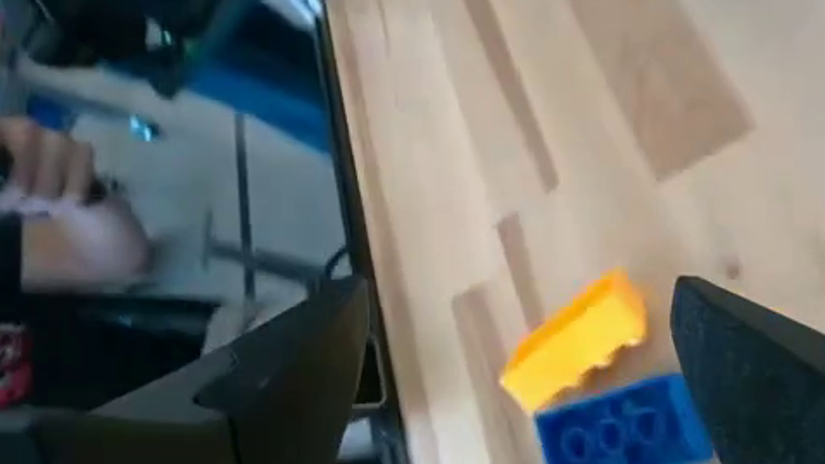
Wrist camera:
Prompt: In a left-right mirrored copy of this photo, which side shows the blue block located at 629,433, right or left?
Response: Left

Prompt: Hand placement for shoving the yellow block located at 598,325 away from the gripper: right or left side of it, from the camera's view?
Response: Left

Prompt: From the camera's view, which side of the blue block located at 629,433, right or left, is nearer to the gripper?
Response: Left

